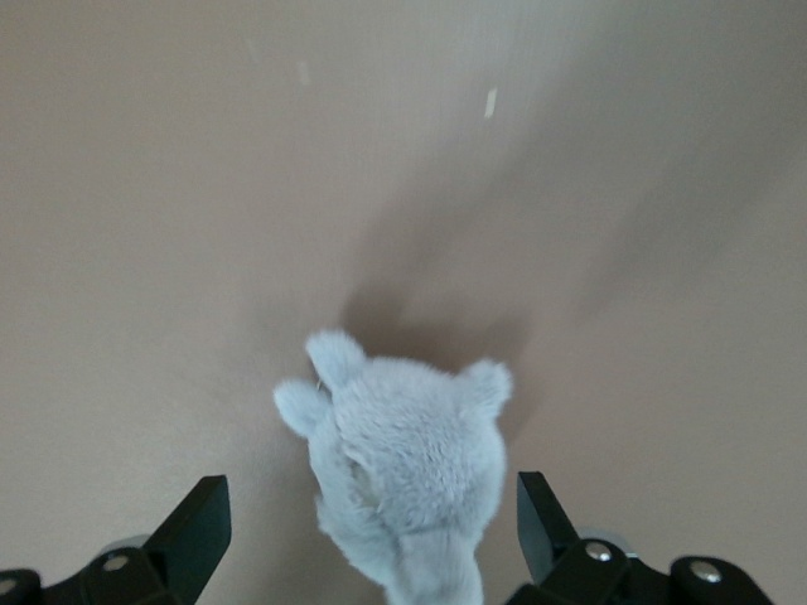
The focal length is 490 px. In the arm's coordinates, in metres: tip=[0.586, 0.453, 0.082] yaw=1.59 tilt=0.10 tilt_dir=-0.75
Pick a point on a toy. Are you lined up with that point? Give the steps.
Toy: at (406, 468)
Spot straight below the gripper: (374, 481)
Offset right in the image ≈ 0.010 m
Offset up in the image ≈ 0.005 m
Image right, in the arm's axes = (cos(yaw), sin(yaw)) = (cos(1.59), sin(1.59)) = (-0.019, 1.000)
Image up, in the arm's axes = (-sin(yaw), cos(yaw)) = (-1.000, -0.019)
Move = offset right × image right + offset up × image up = 0.010 × (-0.019, 1.000) + 0.005 × (-1.000, -0.019) = (-0.005, 0.010) m
Target = tip + move = (0.586, 0.453) + (-0.005, 0.010) = (0.581, 0.463) m
Distance to move = √((-0.005)² + 0.010²) = 0.011 m
Lined up (within 0.02 m)? 0.011 < 0.02, so yes
